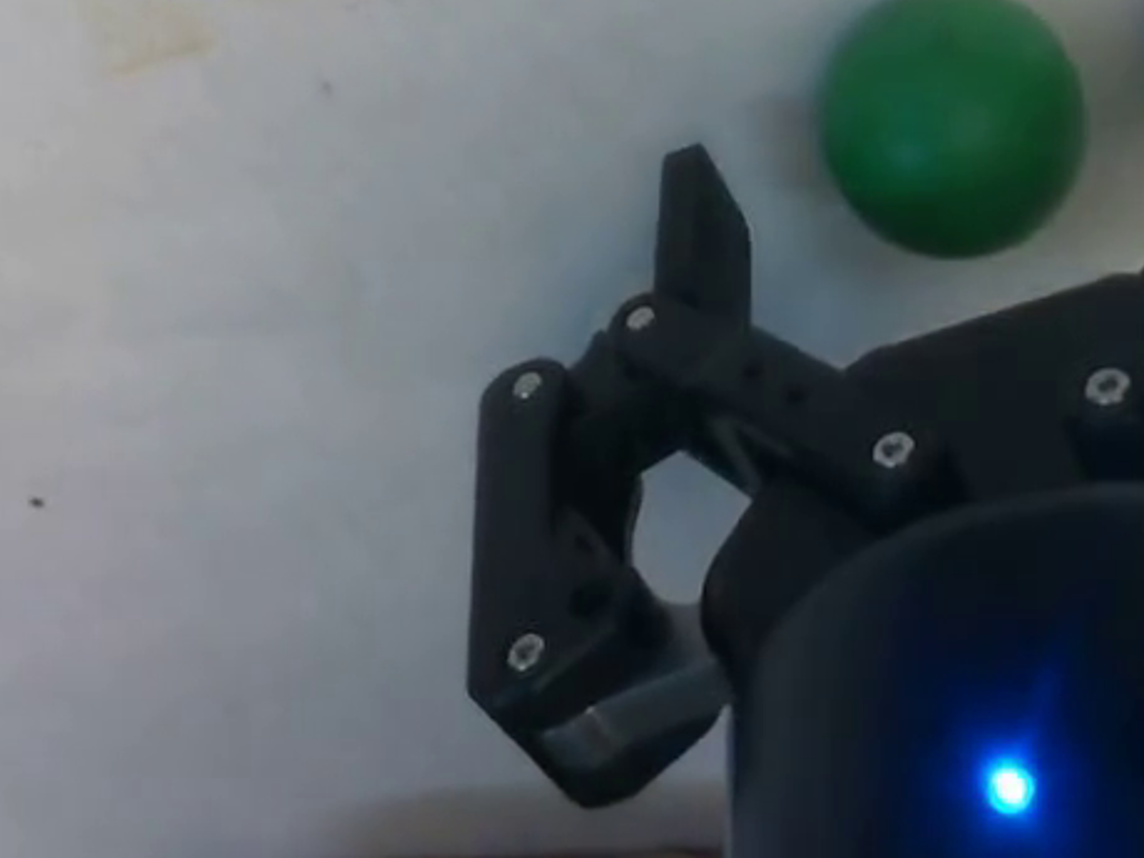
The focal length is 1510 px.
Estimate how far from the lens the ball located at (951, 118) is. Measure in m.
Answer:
0.217 meters
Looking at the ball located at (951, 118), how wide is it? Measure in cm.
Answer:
4.4 centimeters
